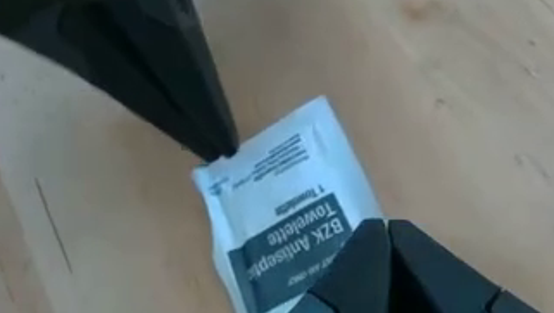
Estimate the distance between the camera and the point at (18, 225).
A. 19.7 centimeters
B. 42.0 centimeters
C. 9.2 centimeters

A

Please compute the straight-line distance between the point at (7, 237) and the point at (411, 40).
A. 59.0 centimeters
B. 14.6 centimeters
C. 118.8 centimeters
D. 29.3 centimeters

B

what depth is the point at (547, 108) at
A. 26.0 centimeters
B. 93.4 centimeters
C. 13.7 centimeters
D. 49.3 centimeters

C

I want to know how far the point at (385, 282) is from the camera.
A. 14.7 centimeters
B. 7.7 centimeters
C. 4.0 centimeters

B

